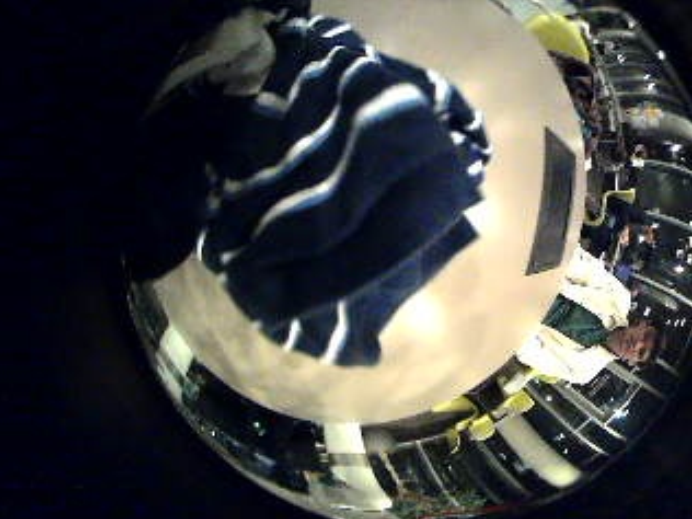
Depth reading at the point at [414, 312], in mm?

Roughly 159 mm.

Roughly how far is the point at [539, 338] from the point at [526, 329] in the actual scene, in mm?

That's roughly 436 mm.

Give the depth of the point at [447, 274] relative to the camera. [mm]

142 mm.

